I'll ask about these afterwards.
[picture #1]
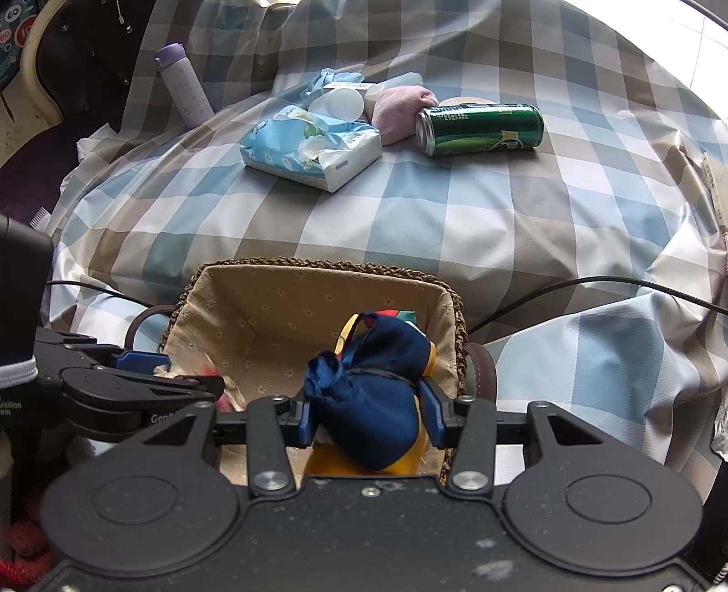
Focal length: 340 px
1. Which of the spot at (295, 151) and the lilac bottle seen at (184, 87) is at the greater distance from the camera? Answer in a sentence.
It's the lilac bottle seen at (184, 87).
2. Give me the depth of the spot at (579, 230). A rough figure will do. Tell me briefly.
Approximately 26 cm.
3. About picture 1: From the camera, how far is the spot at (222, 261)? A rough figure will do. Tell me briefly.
Somewhere near 28 cm.
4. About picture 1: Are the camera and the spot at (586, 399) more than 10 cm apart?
yes
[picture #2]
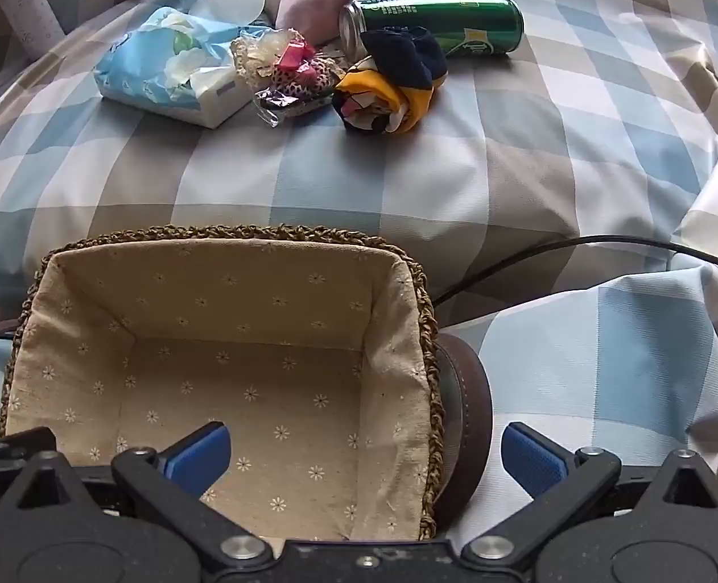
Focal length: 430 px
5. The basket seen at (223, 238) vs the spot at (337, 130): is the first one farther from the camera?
no
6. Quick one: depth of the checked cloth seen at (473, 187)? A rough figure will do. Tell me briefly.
Approximately 24 cm.
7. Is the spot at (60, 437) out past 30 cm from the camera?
no
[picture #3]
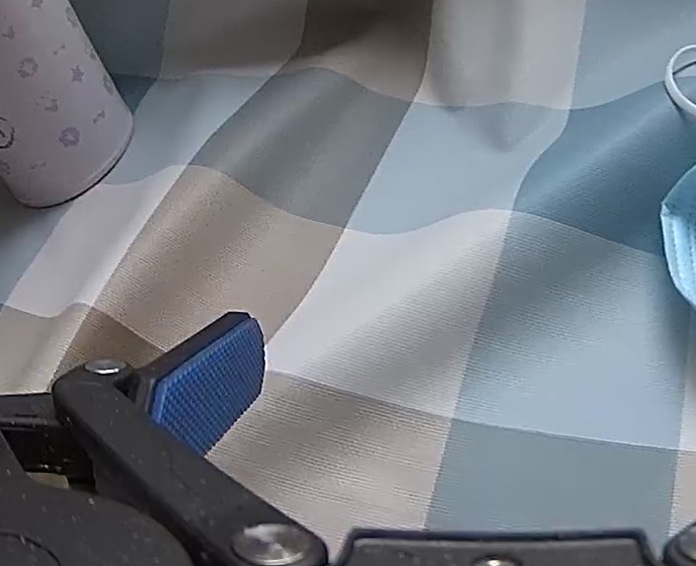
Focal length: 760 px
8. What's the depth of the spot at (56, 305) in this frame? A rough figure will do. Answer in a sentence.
It's 25 cm away.
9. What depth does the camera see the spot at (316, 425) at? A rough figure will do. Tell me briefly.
Maybe 20 cm.
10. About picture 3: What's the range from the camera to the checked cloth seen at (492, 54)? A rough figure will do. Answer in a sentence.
Its depth is about 26 cm.
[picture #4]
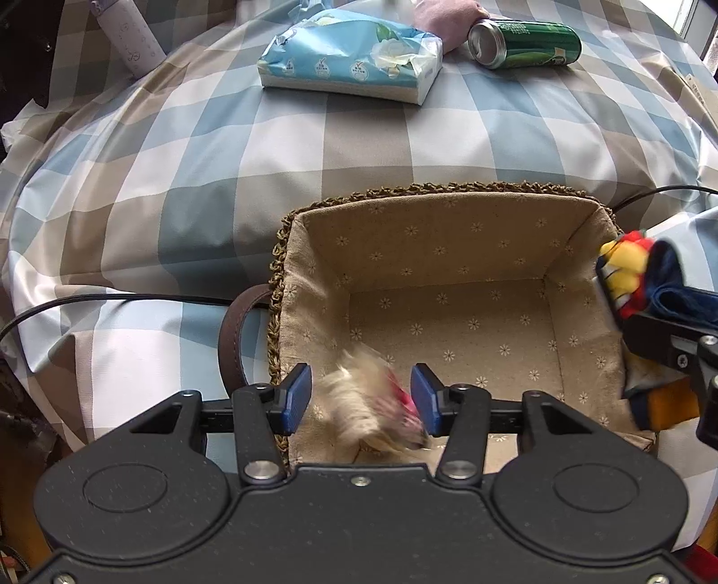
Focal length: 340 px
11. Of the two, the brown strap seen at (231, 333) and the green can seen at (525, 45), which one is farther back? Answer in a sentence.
The green can is farther.
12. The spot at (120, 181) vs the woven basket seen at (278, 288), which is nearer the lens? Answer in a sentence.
The woven basket seen at (278, 288) is nearer the lens.
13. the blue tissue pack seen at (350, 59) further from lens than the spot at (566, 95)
no
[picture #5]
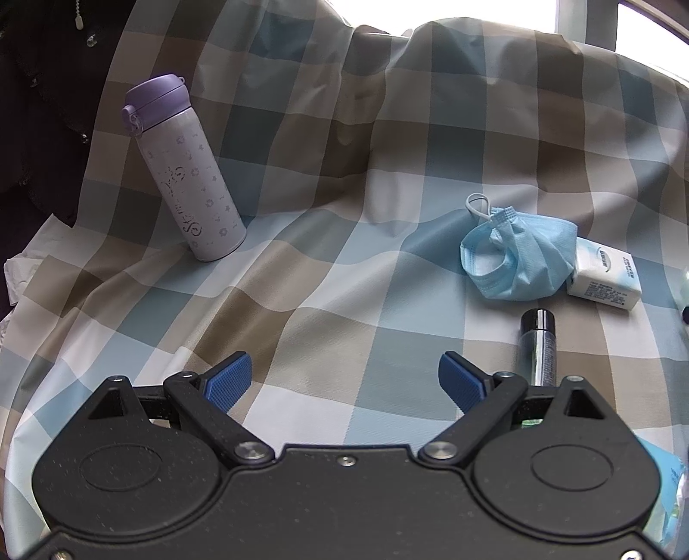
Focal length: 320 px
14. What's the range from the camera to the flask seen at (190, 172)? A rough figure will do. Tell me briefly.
Roughly 25 cm.
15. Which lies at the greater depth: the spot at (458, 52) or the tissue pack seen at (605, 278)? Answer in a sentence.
The more distant is the spot at (458, 52).
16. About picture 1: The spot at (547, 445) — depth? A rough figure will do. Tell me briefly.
Looks like 7 cm.
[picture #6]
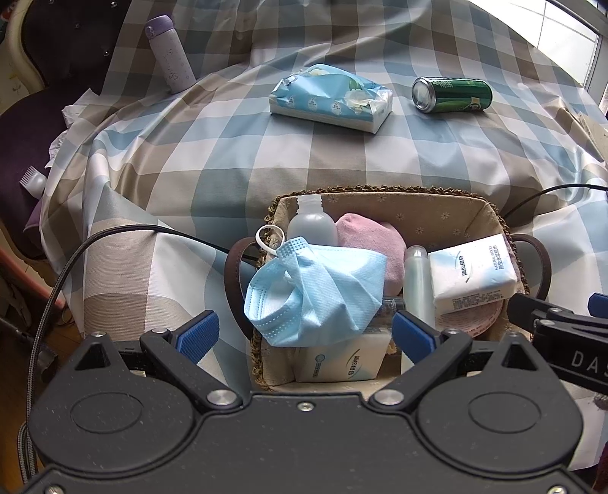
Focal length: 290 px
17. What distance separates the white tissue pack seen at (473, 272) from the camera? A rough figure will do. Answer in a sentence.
The camera is 20 cm from the white tissue pack seen at (473, 272).
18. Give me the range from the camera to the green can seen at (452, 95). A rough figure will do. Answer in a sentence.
I'd estimate 33 cm.
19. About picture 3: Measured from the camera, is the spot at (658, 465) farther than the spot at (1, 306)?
no
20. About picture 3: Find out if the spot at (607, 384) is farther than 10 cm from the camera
yes
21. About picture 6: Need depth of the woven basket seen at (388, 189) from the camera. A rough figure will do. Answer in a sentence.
Its depth is about 26 cm.
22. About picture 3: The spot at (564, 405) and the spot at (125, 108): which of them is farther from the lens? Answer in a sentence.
The farther one is the spot at (125, 108).
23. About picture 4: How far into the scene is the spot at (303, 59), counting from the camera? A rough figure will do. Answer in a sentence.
The depth is 22 cm.
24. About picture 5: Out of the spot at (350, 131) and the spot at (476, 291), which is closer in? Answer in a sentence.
That's the spot at (476, 291).
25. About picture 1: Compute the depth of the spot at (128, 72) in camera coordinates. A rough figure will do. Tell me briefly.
About 47 cm.
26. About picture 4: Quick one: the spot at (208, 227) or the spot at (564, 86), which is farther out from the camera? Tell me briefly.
The spot at (564, 86), by depth.
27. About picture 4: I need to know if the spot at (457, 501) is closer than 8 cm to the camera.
yes
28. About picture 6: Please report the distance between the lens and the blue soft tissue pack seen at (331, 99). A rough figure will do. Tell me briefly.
Roughly 30 cm.
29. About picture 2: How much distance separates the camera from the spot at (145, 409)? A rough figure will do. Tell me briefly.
Close to 26 cm.
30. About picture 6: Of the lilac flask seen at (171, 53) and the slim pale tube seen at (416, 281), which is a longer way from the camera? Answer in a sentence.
The lilac flask is more distant.
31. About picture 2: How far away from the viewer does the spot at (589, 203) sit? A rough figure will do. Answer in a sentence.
I'd say 24 cm.
